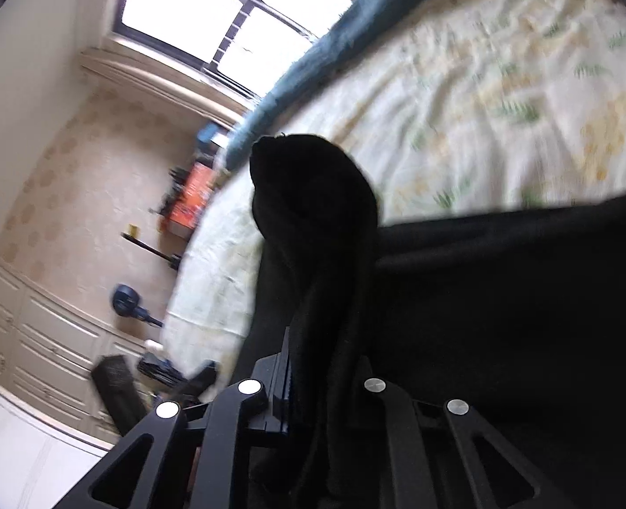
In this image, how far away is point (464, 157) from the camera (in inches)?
7.26

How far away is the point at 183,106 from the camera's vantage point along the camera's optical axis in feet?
5.811

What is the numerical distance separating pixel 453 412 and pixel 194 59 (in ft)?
7.803

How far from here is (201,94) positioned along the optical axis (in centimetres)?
174.7

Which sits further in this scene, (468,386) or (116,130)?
(116,130)

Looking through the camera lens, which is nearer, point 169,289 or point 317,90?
point 317,90

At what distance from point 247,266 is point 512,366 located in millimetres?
425

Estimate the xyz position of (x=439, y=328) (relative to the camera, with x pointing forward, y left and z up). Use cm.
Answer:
(12.0, -6.2, -3.6)

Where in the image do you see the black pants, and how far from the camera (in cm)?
(318, 217), 11.6 cm

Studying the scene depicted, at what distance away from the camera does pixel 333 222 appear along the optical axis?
116 millimetres

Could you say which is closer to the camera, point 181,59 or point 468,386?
point 468,386

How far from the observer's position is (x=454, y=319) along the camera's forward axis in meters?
0.116

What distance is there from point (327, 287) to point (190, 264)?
108.8cm

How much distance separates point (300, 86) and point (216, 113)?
1479mm

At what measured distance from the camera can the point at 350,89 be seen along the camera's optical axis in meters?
0.497

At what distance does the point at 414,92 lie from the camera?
0.954ft

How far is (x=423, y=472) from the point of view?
0.042 meters

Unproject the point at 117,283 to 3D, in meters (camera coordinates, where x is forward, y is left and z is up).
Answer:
(1.714, 1.531, -0.207)
